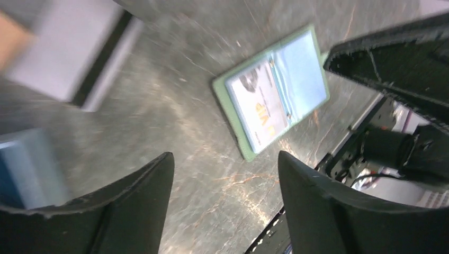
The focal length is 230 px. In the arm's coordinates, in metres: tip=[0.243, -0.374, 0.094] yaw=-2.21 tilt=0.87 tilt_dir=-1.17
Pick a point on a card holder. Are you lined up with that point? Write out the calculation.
Card holder: pixel (271, 90)
Where the gripper would land if it went straight down: (180, 134)
Gap right in the image ≈ 0.107 m
Gap up in the image ≈ 0.042 m
Image right, in the arm's axes = (cos(yaw), sin(yaw)) = (cos(-2.21), sin(-2.21)) = (-0.597, -0.803)
Image up, in the arm's axes = (-sin(yaw), cos(yaw)) = (0.803, -0.597)
Move = gap right * image right + gap up * image up = 0.107 * (-0.597, -0.803) + 0.042 * (0.803, -0.597) = (-0.030, -0.111) m
Target = tip + move = (0.243, -0.374) + (-0.030, -0.111) = (0.213, -0.485) m
Length of the move = sqrt((-0.030)^2 + (-0.111)^2) = 0.115 m
Lined up (within 0.02 m)? 0.115 >= 0.02, so no
